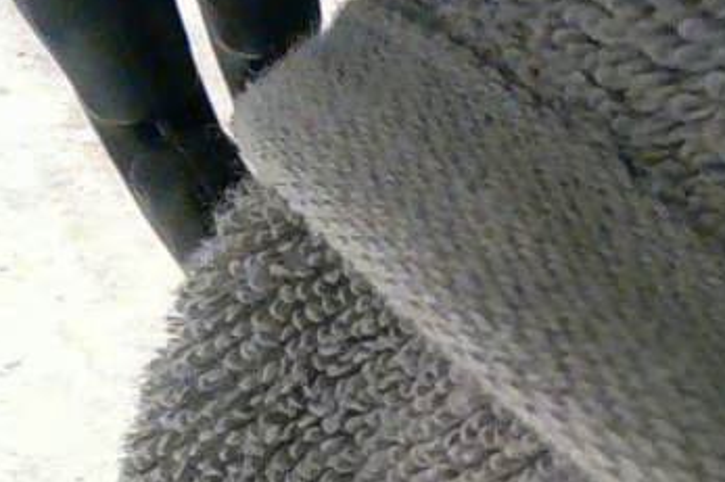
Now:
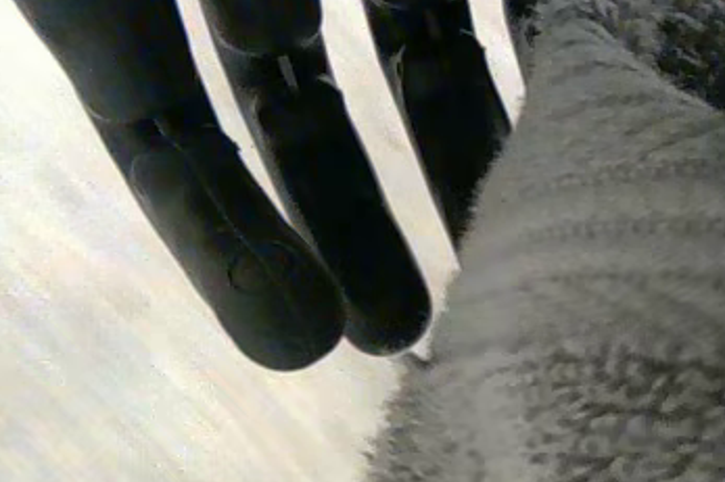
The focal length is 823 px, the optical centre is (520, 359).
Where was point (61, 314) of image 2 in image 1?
out of view
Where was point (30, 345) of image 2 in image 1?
out of view
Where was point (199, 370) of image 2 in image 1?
out of view
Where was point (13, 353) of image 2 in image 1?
out of view
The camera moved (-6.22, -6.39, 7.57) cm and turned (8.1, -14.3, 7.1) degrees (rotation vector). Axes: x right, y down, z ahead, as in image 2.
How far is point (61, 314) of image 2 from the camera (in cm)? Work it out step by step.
Same point in image 1: out of view, so can't triangulate
Depth by eye ≈ 51.7 cm
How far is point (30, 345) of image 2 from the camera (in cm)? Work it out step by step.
Same point in image 1: out of view, so can't triangulate
Depth by eye ≈ 50.9 cm
